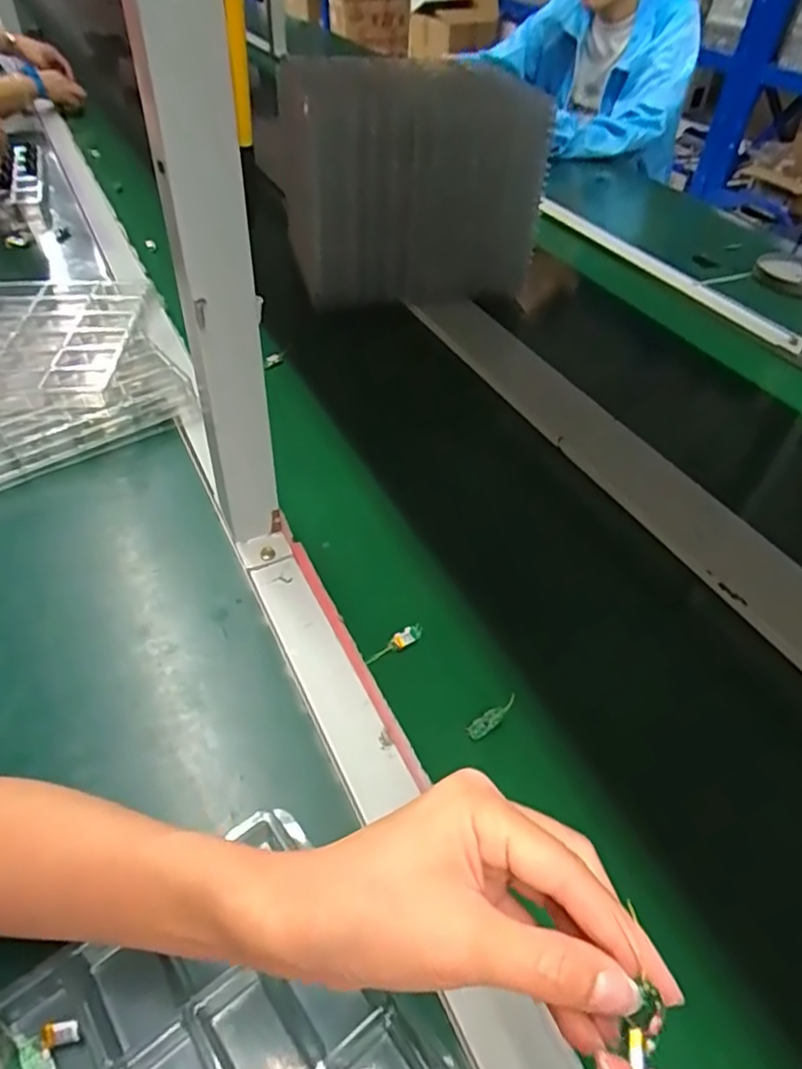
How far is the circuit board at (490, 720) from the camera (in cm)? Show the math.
Edges: (467, 733), (515, 699)
True size ≈ 4.1 cm
Apparent size = √((515 - 467)² + (733 - 699)²) = 59 px
Focal length ≈ 650 px
Distance = focal length × true size / apparent size = 650 × 4.1 / 59 = 45.2 cm
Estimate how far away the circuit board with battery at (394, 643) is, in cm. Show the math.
Edges: (365, 661), (422, 629)
True size ≈ 4.9 cm
Apparent size = √((422 - 365)² + (661 - 629)²) = 65 px
Distance = focal length × true size / apparent size = 650 × 4.9 / 65 = 49.0 cm
